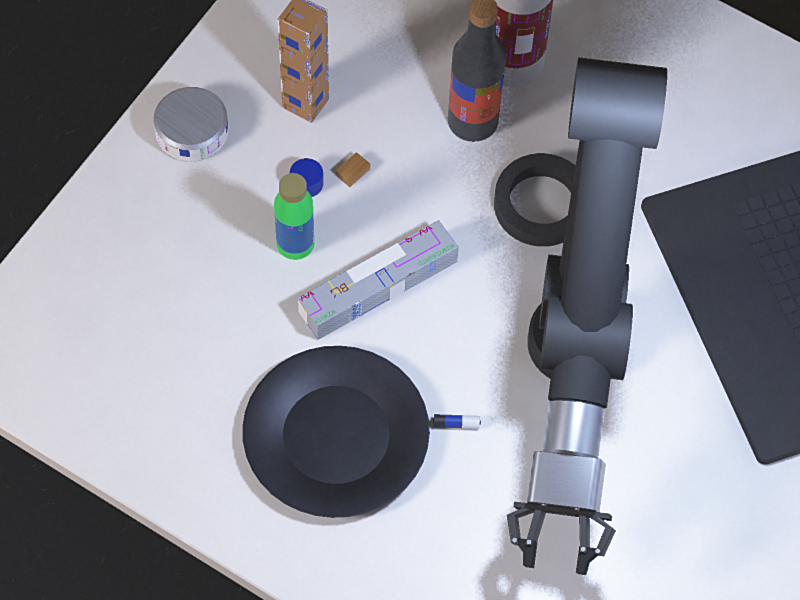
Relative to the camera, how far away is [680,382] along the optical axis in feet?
7.89

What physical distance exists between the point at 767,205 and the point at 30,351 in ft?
2.79

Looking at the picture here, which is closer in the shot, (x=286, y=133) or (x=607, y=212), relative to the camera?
(x=607, y=212)

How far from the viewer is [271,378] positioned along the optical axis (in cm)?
238.1

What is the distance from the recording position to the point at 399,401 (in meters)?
2.38

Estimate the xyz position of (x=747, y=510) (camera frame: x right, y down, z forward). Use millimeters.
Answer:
(373, 226, 2338)

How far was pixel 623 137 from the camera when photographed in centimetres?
209.1

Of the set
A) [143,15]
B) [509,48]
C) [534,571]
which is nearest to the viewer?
[534,571]

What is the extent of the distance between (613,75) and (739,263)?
0.46m

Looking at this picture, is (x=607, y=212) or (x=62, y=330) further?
(x=62, y=330)

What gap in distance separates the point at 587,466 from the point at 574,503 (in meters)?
0.04

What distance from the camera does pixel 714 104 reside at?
8.431ft

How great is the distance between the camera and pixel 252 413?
2.36 m

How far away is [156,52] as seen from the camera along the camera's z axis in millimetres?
3684

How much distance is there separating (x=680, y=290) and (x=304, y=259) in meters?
0.42

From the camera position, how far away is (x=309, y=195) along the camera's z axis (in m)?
2.39

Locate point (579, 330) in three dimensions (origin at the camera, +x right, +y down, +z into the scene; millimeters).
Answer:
(182, 31, 2215)
